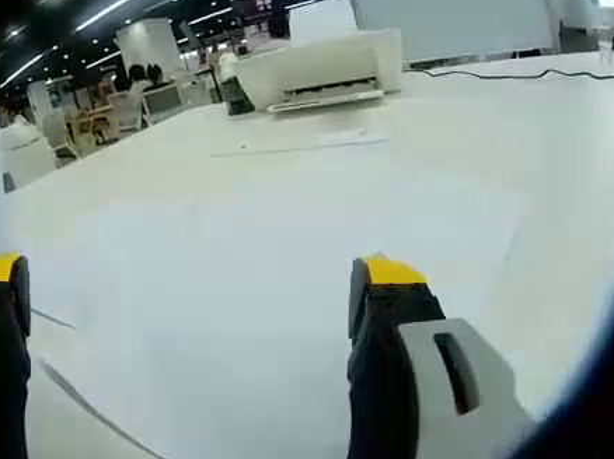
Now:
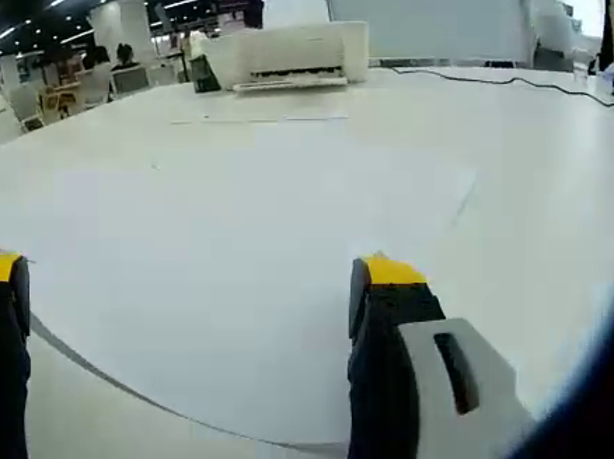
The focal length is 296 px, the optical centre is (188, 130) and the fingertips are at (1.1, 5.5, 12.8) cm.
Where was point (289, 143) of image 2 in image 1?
[330, 175]
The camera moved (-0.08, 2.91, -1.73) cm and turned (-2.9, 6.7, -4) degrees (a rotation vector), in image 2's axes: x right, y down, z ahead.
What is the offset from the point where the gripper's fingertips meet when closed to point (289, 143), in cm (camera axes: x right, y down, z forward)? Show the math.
In image 1: (330, 175)
Lens distortion: too large to triangulate
Depth ≈ 33.2 cm
Right of the camera ≈ 11.8 cm
Down from the camera ≈ 1.5 cm
From the fingertips = (right, down, depth) − fingertips = (11.8, 1.5, 33.2) − (1.1, 5.5, 12.8) = (10.7, -4.0, 20.4) cm
If I closed now, would that point be between the fingertips? no
